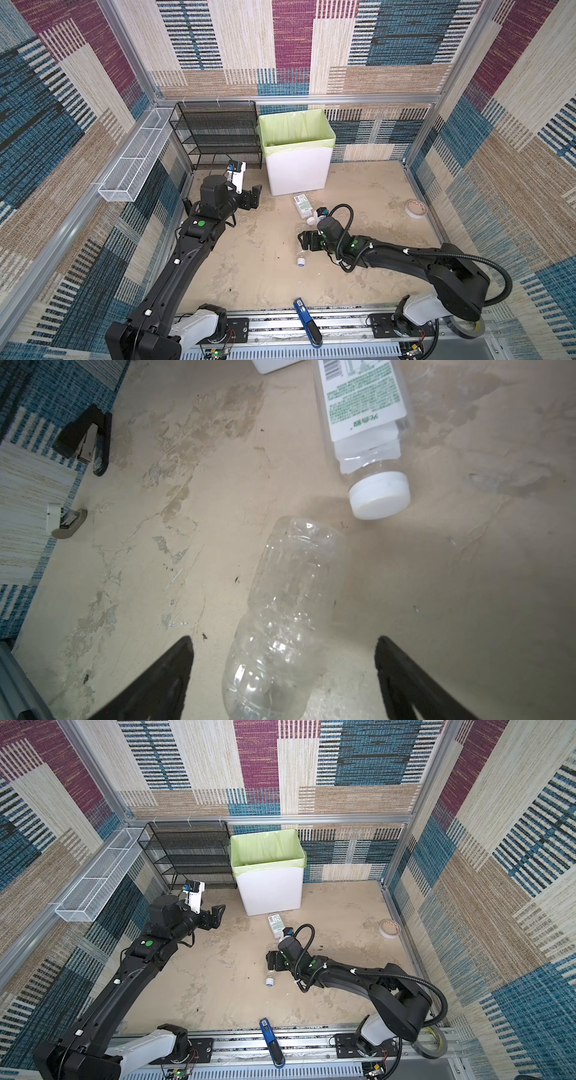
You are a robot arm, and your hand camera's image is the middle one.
What is the distance between the camera and the floor at (467, 609)? (in m)
Approximately 0.134 meters.

The surface at (129, 423) — depth? (in m)
Around 0.399 meters.

If I'm looking through this camera, how far away is the white cap at (379, 496)? (in m)
I'd say 0.134 meters.

Out of the surface at (322, 381) and the surface at (517, 596), which is closer in?
The surface at (517, 596) is in front.

Which is the far one, the surface at (183, 536) or the surface at (227, 598)?
The surface at (183, 536) sits farther back.

Work out how far the surface at (519, 399) is from the camera's viewpoint. (in m)
Around 0.150 meters.

